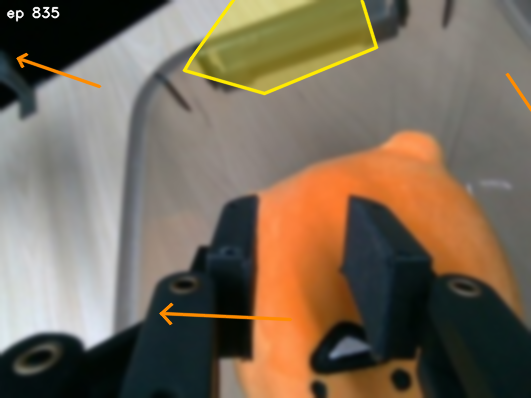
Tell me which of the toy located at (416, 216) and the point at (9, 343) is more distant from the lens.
The point at (9, 343) lies farther out.

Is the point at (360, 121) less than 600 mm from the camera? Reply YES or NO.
YES.

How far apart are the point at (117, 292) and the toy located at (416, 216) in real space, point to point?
Looks like 237 mm.

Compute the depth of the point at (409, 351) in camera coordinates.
That's 77 mm.

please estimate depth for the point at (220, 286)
The camera is 75 mm from the point at (220, 286).

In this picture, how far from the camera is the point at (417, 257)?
73 mm.

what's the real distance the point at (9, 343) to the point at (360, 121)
It comes to 330 mm.

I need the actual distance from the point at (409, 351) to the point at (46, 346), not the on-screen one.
Close to 68 mm.

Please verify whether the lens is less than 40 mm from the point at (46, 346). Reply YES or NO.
NO.

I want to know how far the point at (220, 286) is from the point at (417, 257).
I get 40 mm.

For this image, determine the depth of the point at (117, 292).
That's 285 mm.

